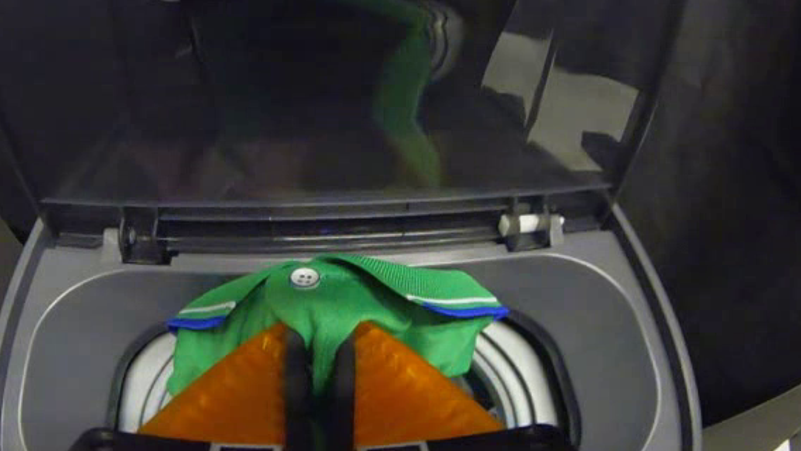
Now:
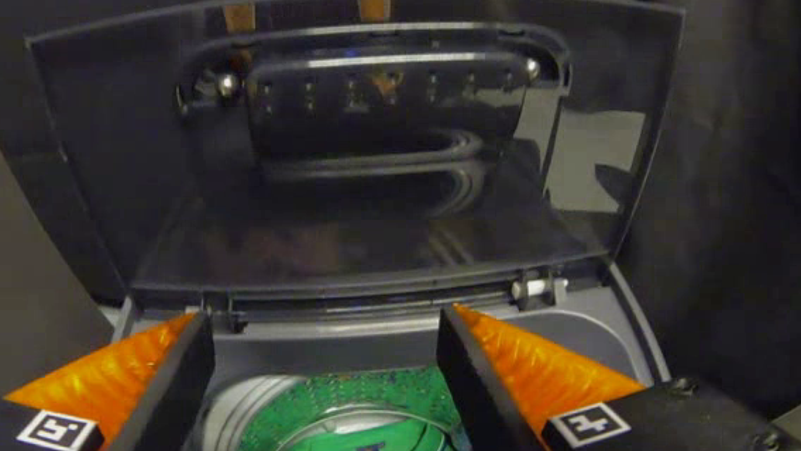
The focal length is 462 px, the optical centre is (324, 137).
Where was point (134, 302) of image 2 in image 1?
[46, 223]
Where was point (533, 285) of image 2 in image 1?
[526, 220]
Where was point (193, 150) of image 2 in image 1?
[111, 18]
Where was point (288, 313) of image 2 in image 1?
[229, 241]
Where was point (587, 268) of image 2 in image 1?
[585, 206]
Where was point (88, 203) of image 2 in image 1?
out of view
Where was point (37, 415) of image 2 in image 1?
on the gripper
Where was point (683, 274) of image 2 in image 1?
[661, 241]
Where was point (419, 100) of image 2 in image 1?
out of view
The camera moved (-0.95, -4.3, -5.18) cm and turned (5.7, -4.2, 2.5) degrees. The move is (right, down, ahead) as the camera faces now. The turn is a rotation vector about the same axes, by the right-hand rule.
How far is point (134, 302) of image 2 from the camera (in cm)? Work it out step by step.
Match in image 1: (46, 223)
Lens distortion: too large to triangulate
Depth by eye ≈ 30.5 cm
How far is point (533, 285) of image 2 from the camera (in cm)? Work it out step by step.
Match in image 1: (526, 220)
Lens distortion: too large to triangulate
Depth by eye ≈ 29.2 cm
